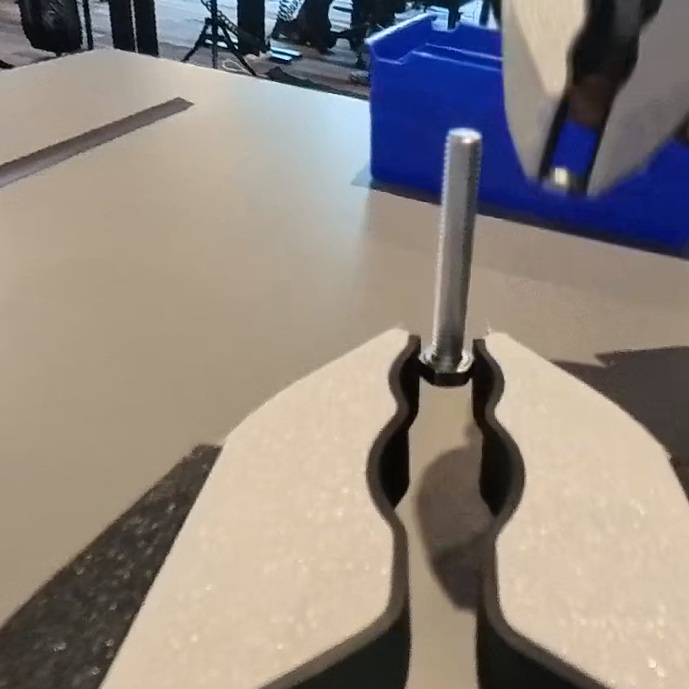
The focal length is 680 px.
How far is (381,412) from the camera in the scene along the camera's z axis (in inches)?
3.99

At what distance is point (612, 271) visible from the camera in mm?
469

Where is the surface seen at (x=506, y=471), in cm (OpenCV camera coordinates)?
(2.4, 1.9, 9.4)

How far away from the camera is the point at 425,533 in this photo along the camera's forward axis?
25.2 cm

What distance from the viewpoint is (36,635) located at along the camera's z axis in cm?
7.3

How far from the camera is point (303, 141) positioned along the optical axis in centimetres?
65.1

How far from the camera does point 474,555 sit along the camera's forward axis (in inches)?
9.58

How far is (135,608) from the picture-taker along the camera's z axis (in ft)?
0.24

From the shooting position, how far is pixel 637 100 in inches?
6.89

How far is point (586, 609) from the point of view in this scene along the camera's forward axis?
0.07 meters
